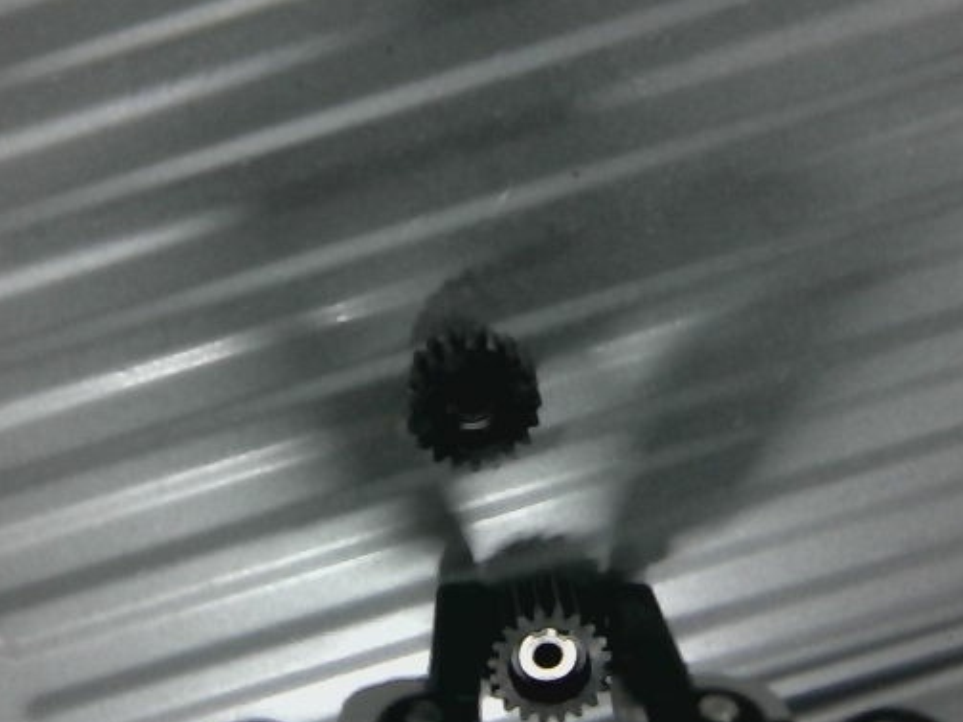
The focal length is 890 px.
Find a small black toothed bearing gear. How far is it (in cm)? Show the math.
Location: (477, 399)
Opposite edges: (472, 466), (478, 326)
Apparent size = √((478 − 472)² + (466 − 326)²) = 140 px
Real size ≈ 2.2 cm
Depth = focal length × real size ÷ apparent size = 890 × 2.2 ÷ 140 = 14.0 cm
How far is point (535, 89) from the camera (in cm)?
13.8
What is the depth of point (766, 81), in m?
0.14
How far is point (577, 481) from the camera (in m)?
0.15
